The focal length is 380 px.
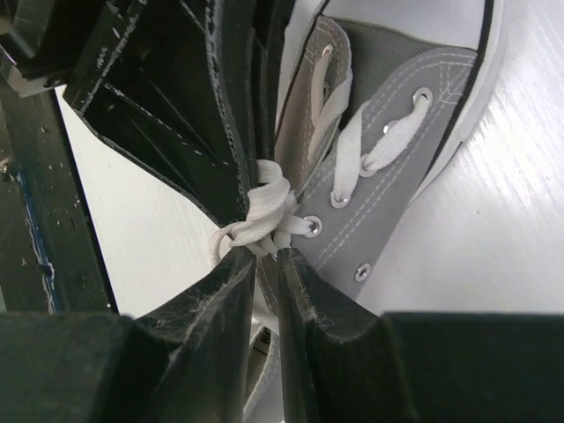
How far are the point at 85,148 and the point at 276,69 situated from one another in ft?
0.733

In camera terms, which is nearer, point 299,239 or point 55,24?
point 55,24

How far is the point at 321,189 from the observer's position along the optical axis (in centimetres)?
15.1

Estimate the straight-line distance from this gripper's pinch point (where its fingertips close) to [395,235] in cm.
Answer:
8.1

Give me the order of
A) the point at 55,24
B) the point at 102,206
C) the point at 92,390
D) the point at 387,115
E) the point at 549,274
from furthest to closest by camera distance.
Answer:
the point at 102,206
the point at 549,274
the point at 387,115
the point at 55,24
the point at 92,390

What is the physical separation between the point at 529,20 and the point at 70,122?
31.3cm

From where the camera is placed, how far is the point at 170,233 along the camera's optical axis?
26.1 cm

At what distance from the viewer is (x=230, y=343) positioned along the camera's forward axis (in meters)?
0.091

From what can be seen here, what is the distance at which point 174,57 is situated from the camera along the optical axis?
0.119m

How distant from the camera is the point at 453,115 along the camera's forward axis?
154mm

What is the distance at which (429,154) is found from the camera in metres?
0.154

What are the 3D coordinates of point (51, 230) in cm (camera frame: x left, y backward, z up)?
(19.6, -31.5, -1.6)

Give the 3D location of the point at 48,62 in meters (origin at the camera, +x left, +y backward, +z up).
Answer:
(0.074, -0.116, 0.047)

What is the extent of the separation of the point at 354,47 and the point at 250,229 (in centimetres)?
9.8

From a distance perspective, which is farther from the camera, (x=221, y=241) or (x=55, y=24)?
(x=221, y=241)

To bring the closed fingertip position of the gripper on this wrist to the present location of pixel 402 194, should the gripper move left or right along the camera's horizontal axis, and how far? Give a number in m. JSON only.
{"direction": "right", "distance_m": 0.055}

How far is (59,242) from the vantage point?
0.311 metres

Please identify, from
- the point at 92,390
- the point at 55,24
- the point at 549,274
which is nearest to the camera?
the point at 92,390

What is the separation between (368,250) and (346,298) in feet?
0.210

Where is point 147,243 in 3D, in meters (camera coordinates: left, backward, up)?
(0.097, -0.270, -0.023)

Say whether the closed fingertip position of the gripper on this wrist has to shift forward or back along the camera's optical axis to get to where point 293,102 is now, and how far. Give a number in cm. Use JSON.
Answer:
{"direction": "forward", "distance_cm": 2.8}

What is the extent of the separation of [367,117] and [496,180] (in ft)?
0.247

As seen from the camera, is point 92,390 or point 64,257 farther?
point 64,257

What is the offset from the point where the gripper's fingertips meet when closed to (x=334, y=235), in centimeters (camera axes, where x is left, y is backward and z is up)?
(-2.8, -0.2, 0.8)

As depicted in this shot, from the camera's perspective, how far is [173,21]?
0.370ft

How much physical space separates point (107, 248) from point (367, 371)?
0.949ft

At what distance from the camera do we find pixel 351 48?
173 millimetres
